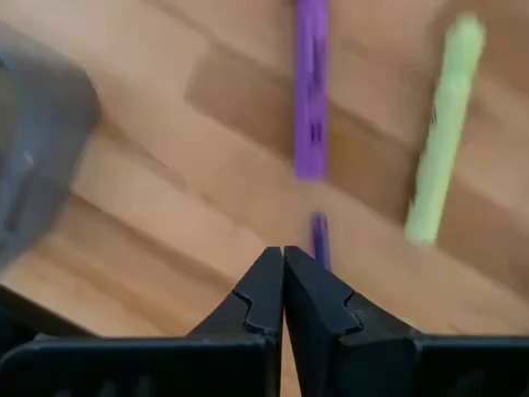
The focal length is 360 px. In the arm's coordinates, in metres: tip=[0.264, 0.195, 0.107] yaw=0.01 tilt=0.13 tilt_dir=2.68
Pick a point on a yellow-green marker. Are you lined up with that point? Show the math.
Yellow-green marker: pixel (443, 126)
Where the gripper would land: (290, 172)
Offset right in the image ≈ 0.084 m
Offset up in the image ≈ 0.031 m
Image right, in the arm's axes = (cos(yaw), sin(yaw)) = (cos(0.01), sin(0.01)) = (1.000, 0.010)
Image up, in the arm's axes = (-sin(yaw), cos(yaw)) = (-0.010, 1.000)
Move = offset right × image right + offset up × image up = 0.084 × (1.000, 0.010) + 0.031 × (-0.010, 1.000) = (0.084, 0.032) m
New position = tip + move = (0.264, 0.195) + (0.084, 0.032) = (0.348, 0.227) m
Distance to move = √(0.084² + 0.032²) = 0.090 m
Lined up (within 0.02 m)? 0.090 ≥ 0.02, so no
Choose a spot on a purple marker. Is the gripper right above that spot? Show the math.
Purple marker: pixel (311, 89)
Where the gripper would land: (290, 172)
Offset right in the image ≈ 0.009 m
Offset up in the image ≈ 0.050 m
Image right, in the arm's axes = (cos(yaw), sin(yaw)) = (cos(0.01), sin(0.01)) = (1.000, 0.010)
Image up, in the arm's axes = (-sin(yaw), cos(yaw)) = (-0.010, 1.000)
Move = offset right × image right + offset up × image up = 0.009 × (1.000, 0.010) + 0.050 × (-0.010, 1.000) = (0.008, 0.050) m
New position = tip + move = (0.264, 0.195) + (0.008, 0.050) = (0.272, 0.245) m
Distance to move = √(0.008² + 0.050²) = 0.051 m
Lined up (within 0.02 m)? 0.051 ≥ 0.02, so no
